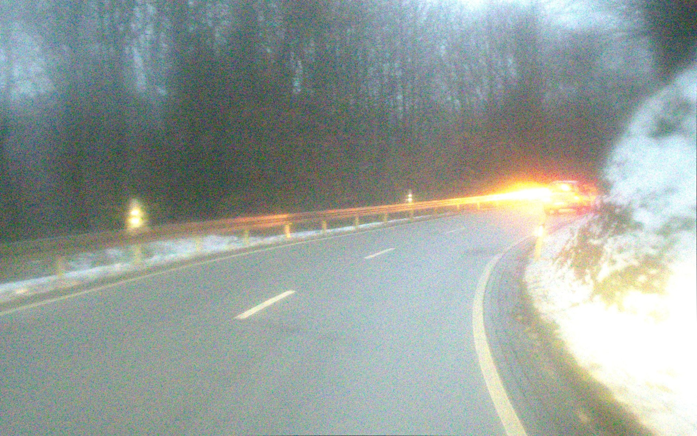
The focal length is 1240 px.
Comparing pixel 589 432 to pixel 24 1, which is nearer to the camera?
pixel 589 432

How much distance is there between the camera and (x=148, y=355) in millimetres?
11602

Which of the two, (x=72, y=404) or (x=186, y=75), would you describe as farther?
(x=186, y=75)

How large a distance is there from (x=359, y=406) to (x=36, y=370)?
9.62 ft

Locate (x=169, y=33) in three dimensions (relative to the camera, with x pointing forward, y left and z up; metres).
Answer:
(41.73, 5.94, 5.98)

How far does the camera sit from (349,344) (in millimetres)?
12540

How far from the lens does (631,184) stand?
17.2 meters

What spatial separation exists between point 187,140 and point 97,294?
25.2 m

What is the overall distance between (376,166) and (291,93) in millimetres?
17544

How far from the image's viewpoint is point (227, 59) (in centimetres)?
4144

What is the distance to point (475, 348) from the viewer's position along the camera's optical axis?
40.0 ft

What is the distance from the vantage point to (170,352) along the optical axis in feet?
38.1

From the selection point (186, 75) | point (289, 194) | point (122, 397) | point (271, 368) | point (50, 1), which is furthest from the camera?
point (289, 194)

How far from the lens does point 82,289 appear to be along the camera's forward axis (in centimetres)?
1816

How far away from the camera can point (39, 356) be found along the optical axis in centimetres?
1139

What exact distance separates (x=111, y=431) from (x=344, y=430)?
4.94 ft

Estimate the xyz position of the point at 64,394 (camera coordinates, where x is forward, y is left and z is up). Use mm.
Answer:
(9243, 2093, -1336)

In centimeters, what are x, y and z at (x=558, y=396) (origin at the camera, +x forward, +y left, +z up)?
(977, -167, -142)

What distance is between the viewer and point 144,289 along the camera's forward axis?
18.6 metres

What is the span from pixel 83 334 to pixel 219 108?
31.3m

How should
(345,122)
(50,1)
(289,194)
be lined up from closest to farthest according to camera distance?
(50,1)
(289,194)
(345,122)

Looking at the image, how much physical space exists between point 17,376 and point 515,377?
4.09 m

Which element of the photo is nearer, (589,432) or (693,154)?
(589,432)
